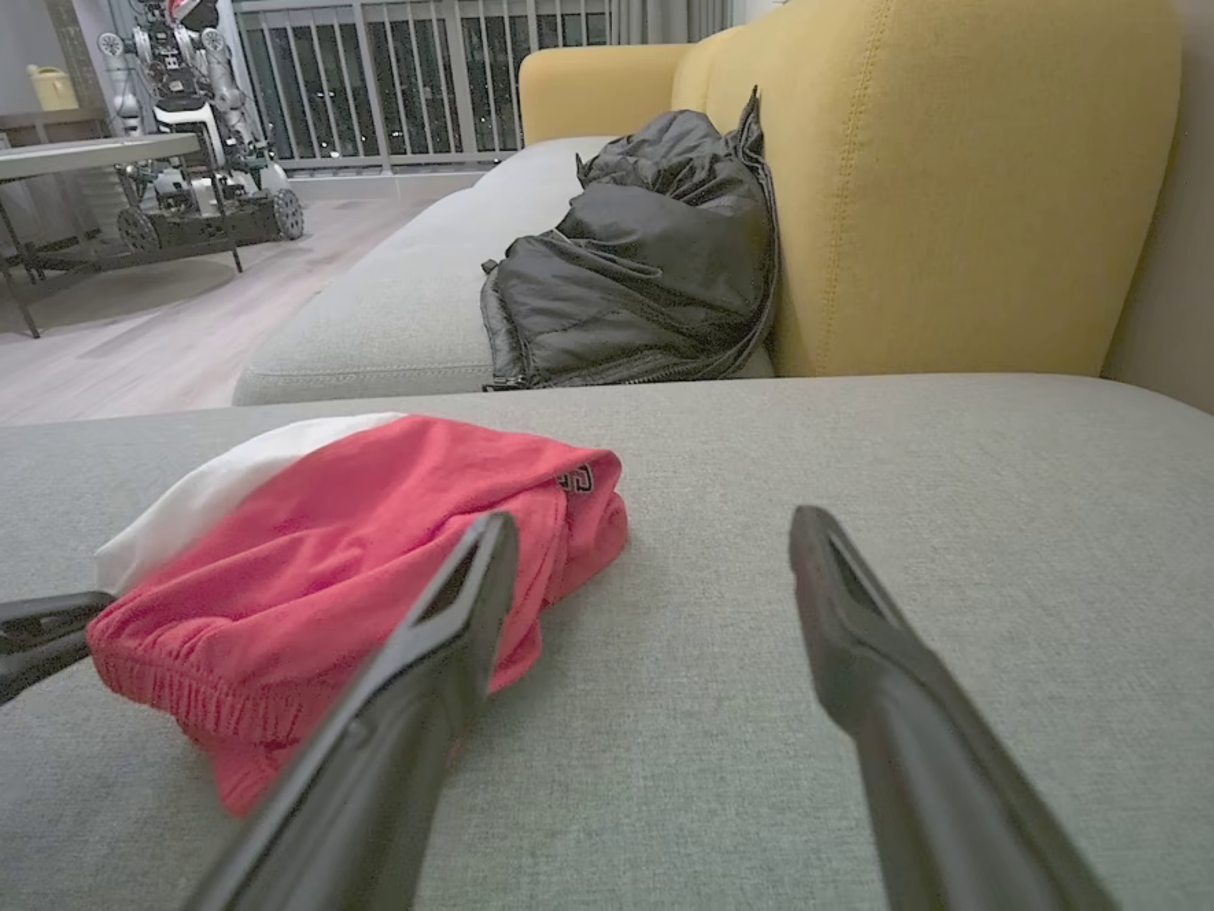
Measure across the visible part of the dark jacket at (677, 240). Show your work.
Real size ≈ 26.9 cm
Edge pixels: (506, 255), (774, 232)
Apparent size = √((774 - 506)² + (255 - 232)²) = 269 px
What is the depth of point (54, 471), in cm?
40.9
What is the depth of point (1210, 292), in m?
0.54
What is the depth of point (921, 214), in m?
0.58
